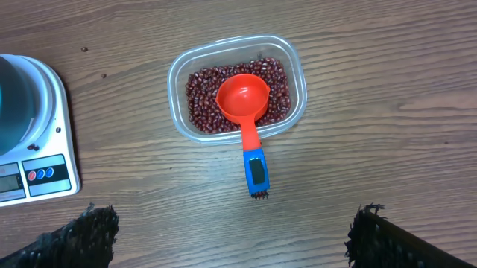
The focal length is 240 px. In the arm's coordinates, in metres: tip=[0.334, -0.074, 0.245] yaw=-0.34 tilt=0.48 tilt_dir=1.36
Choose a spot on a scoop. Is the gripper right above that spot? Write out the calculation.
Scoop: pixel (244, 90)
Going straight down, the gripper lands at: (247, 172)
Gap right in the picture ≈ -0.007 m
Gap up in the picture ≈ 0.100 m
Picture right, in the arm's axes = (cos(yaw), sin(yaw)) = (cos(-0.34), sin(-0.34)) = (0.943, -0.333)
Picture up, in the arm's axes = (-sin(yaw), cos(yaw)) = (0.333, 0.943)
Move = gap right * picture right + gap up * picture up = -0.007 * (0.943, -0.333) + 0.100 * (0.333, 0.943) = (0.027, 0.097) m
New position = tip + move = (0.334, -0.074) + (0.027, 0.097) = (0.361, 0.023) m
Distance to move = sqrt(0.027^2 + 0.097^2) = 0.101 m
Lined up (within 0.02 m)? 0.101 >= 0.02, so no
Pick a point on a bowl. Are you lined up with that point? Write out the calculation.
Bowl: pixel (234, 50)
Going straight down, the gripper lands at: (247, 172)
Gap right in the picture ≈ -0.017 m
Gap up in the picture ≈ 0.142 m
Picture right, in the arm's axes = (cos(yaw), sin(yaw)) = (cos(-0.34), sin(-0.34)) = (0.943, -0.333)
Picture up, in the arm's axes = (-sin(yaw), cos(yaw)) = (0.333, 0.943)
Move = gap right * picture right + gap up * picture up = -0.017 * (0.943, -0.333) + 0.142 * (0.333, 0.943) = (0.031, 0.140) m
New position = tip + move = (0.334, -0.074) + (0.031, 0.140) = (0.365, 0.066) m
Distance to move = sqrt(0.031^2 + 0.140^2) = 0.143 m
Lined up (within 0.02 m)? 0.143 >= 0.02, so no
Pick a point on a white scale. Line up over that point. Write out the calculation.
White scale: pixel (39, 171)
Going straight down, the gripper lands at: (247, 172)
Gap right in the picture ≈ -0.310 m
Gap up in the picture ≈ -0.013 m
Picture right, in the arm's axes = (cos(yaw), sin(yaw)) = (cos(-0.34), sin(-0.34)) = (0.943, -0.333)
Picture up, in the arm's axes = (-sin(yaw), cos(yaw)) = (0.333, 0.943)
Move = gap right * picture right + gap up * picture up = -0.310 * (0.943, -0.333) + (-0.013) * (0.333, 0.943) = (-0.297, 0.091) m
New position = tip + move = (0.334, -0.074) + (-0.297, 0.091) = (0.037, 0.017) m
Distance to move = sqrt((-0.297)^2 + 0.091^2) = 0.311 m
Lined up already (within 0.02 m)? 0.311 >= 0.02, so no
